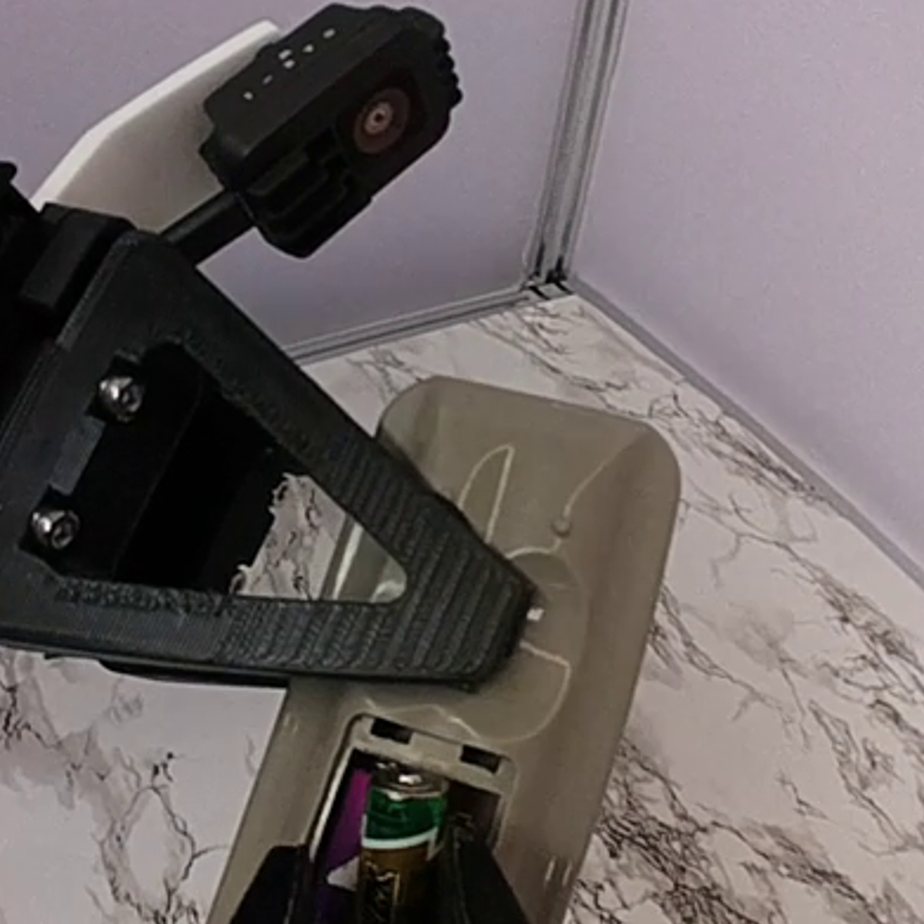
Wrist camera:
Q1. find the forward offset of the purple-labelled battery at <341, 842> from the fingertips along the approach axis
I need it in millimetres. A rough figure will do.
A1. about 8 mm

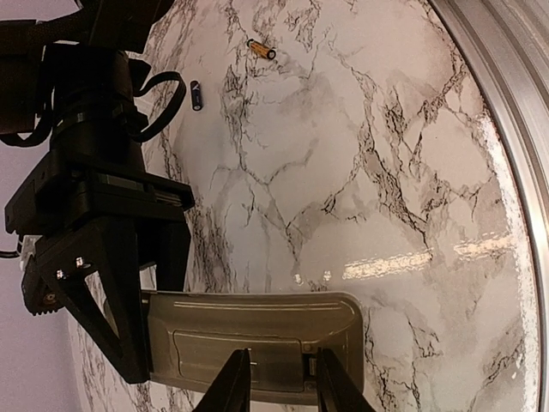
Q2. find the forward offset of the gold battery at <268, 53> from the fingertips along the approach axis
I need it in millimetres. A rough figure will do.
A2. about 235 mm

